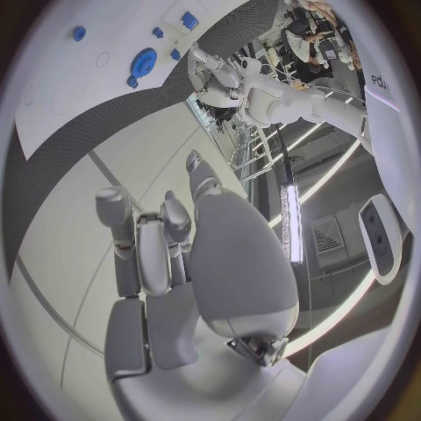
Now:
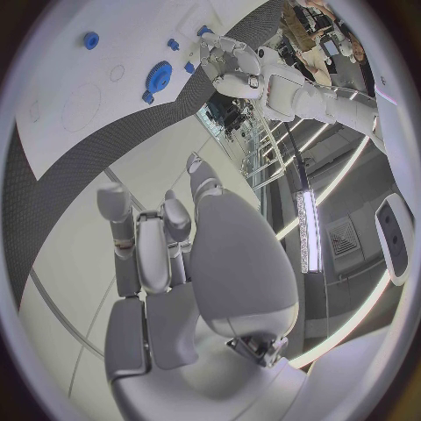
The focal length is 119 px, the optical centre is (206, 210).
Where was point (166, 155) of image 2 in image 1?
[153, 141]
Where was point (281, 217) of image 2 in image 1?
[268, 212]
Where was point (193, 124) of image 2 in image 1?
[182, 112]
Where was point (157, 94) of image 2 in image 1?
[141, 79]
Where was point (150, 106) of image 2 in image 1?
[135, 90]
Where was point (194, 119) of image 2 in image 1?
[183, 107]
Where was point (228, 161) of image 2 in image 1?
[216, 152]
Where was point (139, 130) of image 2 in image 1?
[123, 114]
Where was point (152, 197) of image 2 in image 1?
[137, 183]
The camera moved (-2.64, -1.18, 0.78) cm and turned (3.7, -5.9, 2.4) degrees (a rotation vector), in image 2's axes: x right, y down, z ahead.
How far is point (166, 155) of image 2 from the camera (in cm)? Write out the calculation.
In image 1: (153, 141)
Lens distortion: too large to triangulate
Depth ~ 116.2 cm
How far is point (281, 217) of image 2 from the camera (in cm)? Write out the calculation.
In image 1: (268, 212)
Lens distortion: too large to triangulate
Depth ~ 254.5 cm
